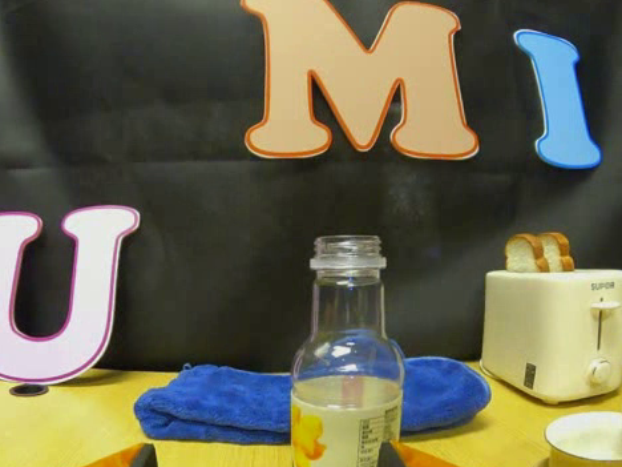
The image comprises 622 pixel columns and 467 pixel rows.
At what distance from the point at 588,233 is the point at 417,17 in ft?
1.666

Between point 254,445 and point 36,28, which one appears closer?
point 254,445

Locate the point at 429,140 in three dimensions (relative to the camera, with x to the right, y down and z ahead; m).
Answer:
(0.179, -0.160, 0.611)

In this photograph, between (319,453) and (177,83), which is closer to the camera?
(319,453)

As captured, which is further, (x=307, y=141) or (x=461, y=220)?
(x=461, y=220)

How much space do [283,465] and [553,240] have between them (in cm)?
46.2

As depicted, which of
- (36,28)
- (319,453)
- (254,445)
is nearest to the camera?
(319,453)

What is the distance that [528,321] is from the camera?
1.506 ft

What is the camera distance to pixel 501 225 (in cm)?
64.9

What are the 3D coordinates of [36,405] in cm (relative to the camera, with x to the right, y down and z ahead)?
(-32.1, 22.5, 38.7)

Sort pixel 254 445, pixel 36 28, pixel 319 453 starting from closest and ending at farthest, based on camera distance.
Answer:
pixel 319 453
pixel 254 445
pixel 36 28

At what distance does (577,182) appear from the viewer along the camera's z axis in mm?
662

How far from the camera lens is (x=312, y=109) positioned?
0.571m

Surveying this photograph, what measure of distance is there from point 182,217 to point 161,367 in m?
0.263

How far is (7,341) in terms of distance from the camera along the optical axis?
18.67 inches

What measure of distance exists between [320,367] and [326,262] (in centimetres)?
5.8

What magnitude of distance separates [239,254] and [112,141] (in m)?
0.275

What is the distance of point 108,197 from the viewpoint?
1.908ft

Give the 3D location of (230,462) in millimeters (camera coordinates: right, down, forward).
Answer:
(-64, 215, 302)

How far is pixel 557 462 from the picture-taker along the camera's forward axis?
194 mm

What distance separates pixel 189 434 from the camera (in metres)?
0.340

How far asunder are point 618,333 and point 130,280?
65.8 centimetres

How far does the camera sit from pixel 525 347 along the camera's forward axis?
0.458 metres
